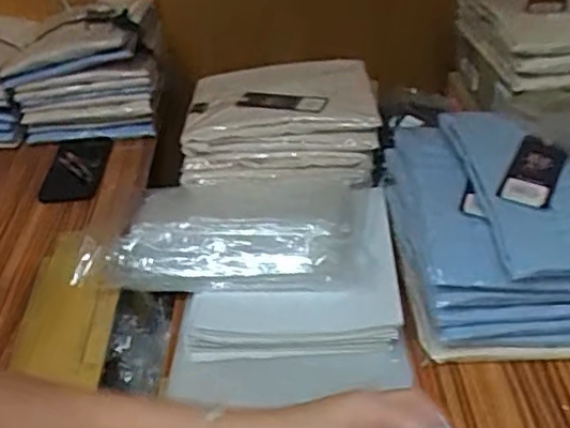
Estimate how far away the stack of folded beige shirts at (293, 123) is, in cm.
89.2
